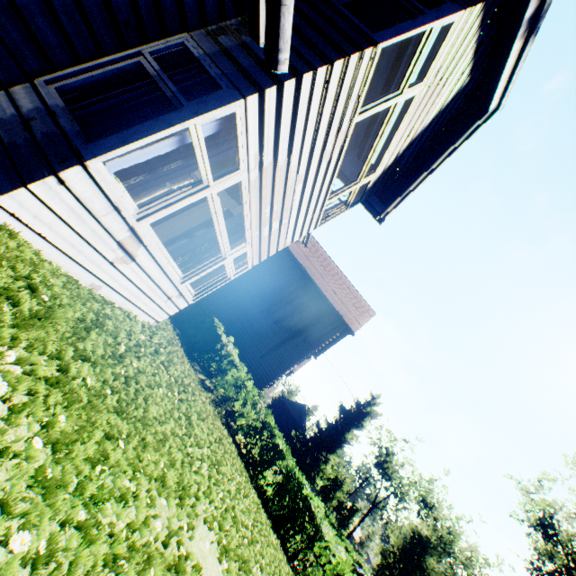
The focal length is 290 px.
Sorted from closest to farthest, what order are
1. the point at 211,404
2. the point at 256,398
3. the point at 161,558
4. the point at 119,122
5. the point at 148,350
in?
1. the point at 161,558
2. the point at 119,122
3. the point at 148,350
4. the point at 211,404
5. the point at 256,398

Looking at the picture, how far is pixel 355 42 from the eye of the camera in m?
3.43

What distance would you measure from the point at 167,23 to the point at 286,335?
43.8 ft

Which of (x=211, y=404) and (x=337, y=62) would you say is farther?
(x=211, y=404)

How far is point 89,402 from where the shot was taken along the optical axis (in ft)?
8.25

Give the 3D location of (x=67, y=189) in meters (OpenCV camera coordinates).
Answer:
(-1.98, -0.88, 2.58)

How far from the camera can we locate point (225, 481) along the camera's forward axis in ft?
18.7

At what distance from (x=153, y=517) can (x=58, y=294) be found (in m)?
2.31

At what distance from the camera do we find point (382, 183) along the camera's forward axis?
7.55m

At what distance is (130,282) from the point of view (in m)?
4.31

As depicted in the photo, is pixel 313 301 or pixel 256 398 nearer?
pixel 256 398

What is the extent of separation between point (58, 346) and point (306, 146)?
382cm

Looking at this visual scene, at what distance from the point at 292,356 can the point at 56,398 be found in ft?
43.3

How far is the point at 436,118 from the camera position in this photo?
20.5 ft

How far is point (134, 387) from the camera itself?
371 centimetres

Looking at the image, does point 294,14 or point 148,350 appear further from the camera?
point 148,350

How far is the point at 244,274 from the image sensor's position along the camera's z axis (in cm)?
1616

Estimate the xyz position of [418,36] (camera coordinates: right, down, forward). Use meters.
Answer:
(2.32, -4.48, 5.13)

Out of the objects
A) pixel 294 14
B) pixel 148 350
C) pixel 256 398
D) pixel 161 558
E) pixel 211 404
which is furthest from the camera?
pixel 256 398

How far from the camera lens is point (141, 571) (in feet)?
6.95

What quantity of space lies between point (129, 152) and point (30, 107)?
2.80ft

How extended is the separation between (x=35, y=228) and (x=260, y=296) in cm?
1319

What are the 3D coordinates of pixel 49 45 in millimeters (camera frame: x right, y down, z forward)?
(-2162, -2203, 2615)
